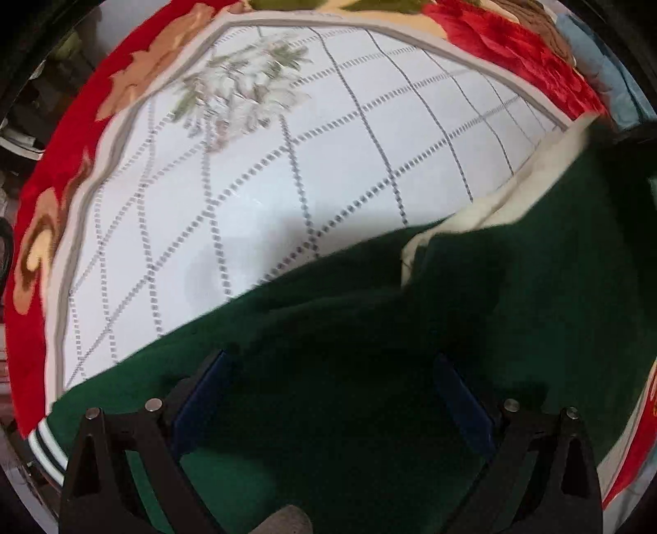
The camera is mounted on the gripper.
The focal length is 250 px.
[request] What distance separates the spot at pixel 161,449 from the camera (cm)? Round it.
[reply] 4 centimeters
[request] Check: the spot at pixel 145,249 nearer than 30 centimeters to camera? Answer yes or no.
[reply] Yes
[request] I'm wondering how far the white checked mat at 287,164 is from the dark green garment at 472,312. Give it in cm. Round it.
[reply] 14 centimeters
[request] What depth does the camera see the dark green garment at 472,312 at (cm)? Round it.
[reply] 11 centimeters
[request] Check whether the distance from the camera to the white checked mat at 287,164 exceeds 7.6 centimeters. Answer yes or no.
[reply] Yes
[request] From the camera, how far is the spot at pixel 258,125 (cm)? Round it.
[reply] 15 centimeters
